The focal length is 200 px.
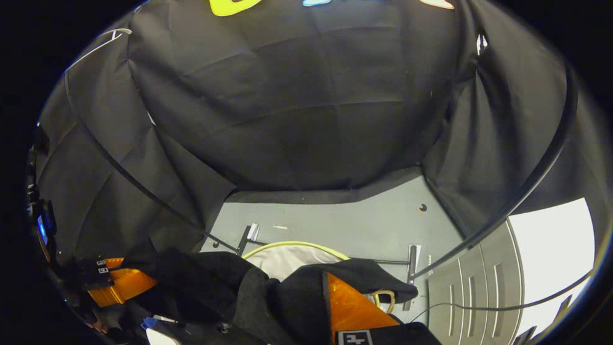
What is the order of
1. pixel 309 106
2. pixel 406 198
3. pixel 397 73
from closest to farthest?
1. pixel 397 73
2. pixel 309 106
3. pixel 406 198

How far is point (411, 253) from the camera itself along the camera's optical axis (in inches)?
29.77

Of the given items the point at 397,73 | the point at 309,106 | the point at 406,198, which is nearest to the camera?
the point at 397,73

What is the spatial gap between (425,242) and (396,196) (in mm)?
350

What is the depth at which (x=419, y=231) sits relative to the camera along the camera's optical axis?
84.3cm

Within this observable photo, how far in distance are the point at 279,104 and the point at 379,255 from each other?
0.899 meters

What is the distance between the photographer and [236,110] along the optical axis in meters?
0.805

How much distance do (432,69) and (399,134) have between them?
0.389m

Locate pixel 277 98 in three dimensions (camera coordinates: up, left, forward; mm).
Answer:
(346, 123, 758)

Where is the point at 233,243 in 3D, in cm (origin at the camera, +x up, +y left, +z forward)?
(-47.6, 45.6, 107.8)

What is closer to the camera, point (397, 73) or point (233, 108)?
point (397, 73)

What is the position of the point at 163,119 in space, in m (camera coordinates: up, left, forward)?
(0.341, 0.758, 0.806)

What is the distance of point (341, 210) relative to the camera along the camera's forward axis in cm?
109.0

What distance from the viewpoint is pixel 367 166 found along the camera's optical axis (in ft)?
3.222

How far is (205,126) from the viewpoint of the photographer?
862mm

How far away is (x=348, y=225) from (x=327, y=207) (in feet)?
0.627

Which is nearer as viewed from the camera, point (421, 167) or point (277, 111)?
point (277, 111)

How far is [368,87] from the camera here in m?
0.677

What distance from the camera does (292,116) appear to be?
0.811m

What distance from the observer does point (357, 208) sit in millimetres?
1068

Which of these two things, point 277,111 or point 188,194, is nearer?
point 277,111

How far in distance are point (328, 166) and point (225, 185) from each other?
66.0 centimetres

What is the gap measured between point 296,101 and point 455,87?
0.692m
